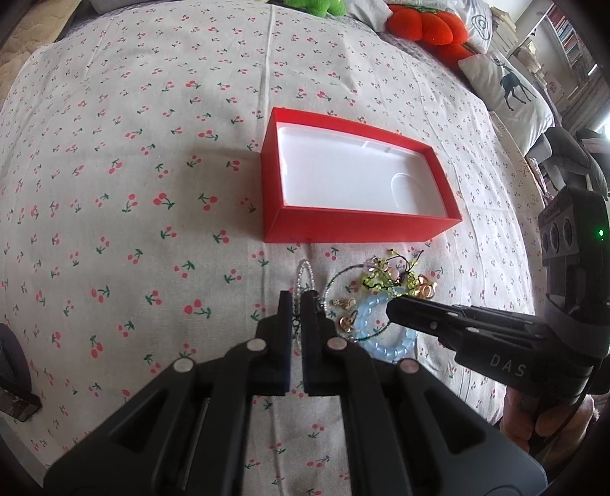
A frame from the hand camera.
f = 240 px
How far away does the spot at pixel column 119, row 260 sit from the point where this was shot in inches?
About 5.4 inches.
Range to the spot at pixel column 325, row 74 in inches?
About 10.8 inches.
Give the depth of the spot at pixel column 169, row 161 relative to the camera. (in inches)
About 6.8 inches.
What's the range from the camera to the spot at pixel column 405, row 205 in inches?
About 7.7 inches.
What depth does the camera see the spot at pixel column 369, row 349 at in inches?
About 6.8 inches.
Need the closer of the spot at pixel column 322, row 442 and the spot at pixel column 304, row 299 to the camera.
The spot at pixel column 304, row 299.
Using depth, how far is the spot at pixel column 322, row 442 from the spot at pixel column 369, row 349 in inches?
About 3.5 inches.
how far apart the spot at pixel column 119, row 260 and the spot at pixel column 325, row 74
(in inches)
About 13.2 inches.
